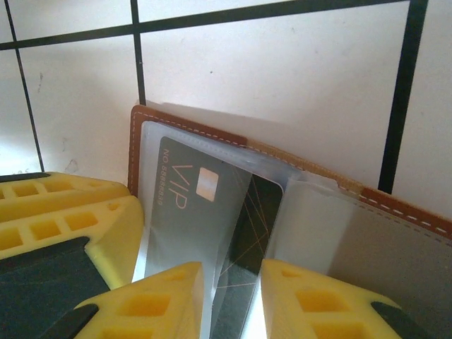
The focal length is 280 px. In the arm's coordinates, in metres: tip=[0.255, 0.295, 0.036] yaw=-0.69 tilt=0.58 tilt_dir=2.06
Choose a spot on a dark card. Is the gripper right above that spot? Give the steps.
Dark card: at (256, 212)
Where the gripper would land: (241, 265)
Error right in the picture ≈ 0.005 m
Error up in the picture ≈ 0.021 m
Picture right, in the arm's axes = (cos(yaw), sin(yaw)) = (cos(-0.69), sin(-0.69)) = (0.771, -0.637)
Picture up, in the arm's axes = (-sin(yaw), cos(yaw)) = (0.637, 0.771)
Move = error right · picture right + error up · picture up = 0.005 · (0.771, -0.637) + 0.021 · (0.637, 0.771) = (0.017, 0.013) m
Goal = tip + move = (0.255, 0.295) + (0.017, 0.013) = (0.272, 0.308) m
Length of the move = √(0.017² + 0.013²) = 0.021 m
Lined up (within 0.02 m)? 0.021 ≥ 0.02, so no
